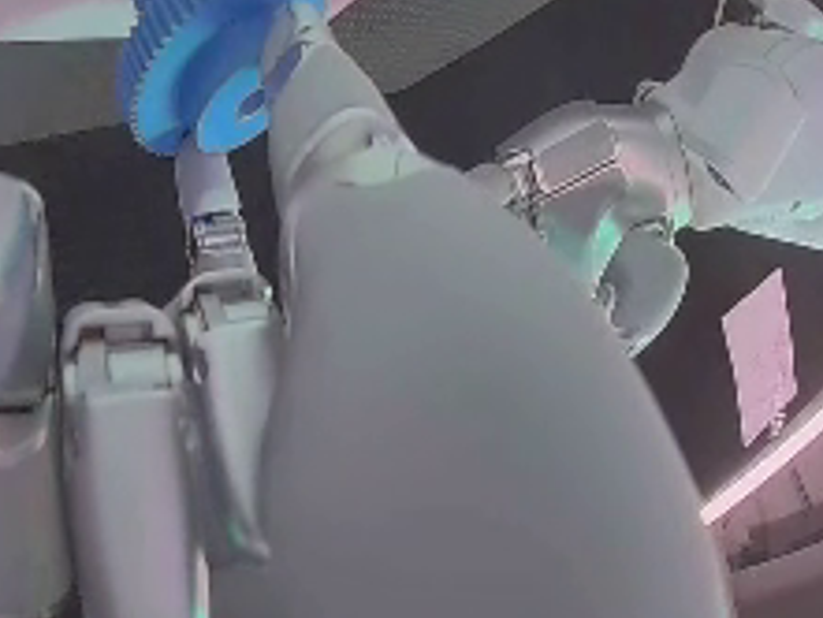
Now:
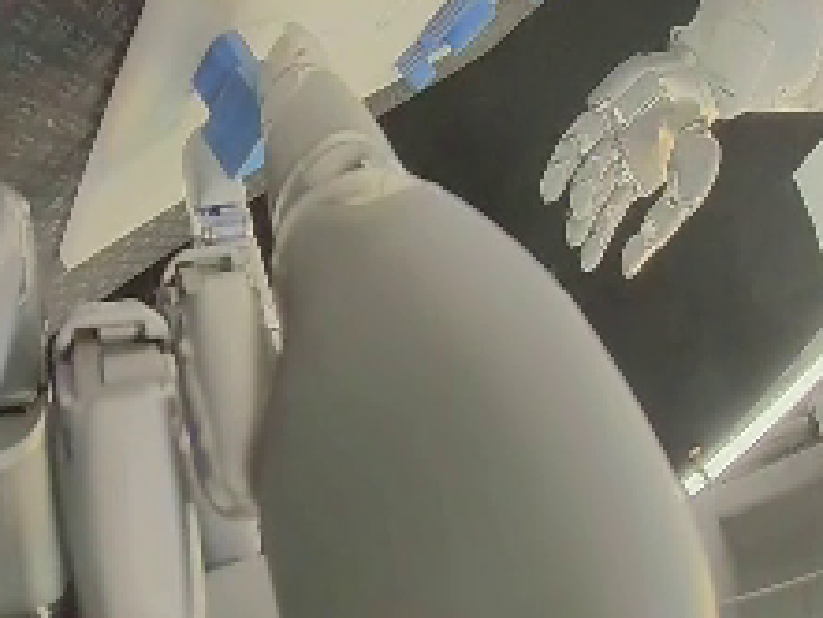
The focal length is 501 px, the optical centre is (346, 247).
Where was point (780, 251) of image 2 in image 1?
[694, 396]
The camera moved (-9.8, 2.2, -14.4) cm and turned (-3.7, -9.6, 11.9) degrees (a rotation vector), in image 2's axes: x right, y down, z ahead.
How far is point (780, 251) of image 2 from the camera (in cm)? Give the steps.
Match in image 1: (694, 396)
Lens distortion: too large to triangulate
Estimated depth ≈ 97.4 cm
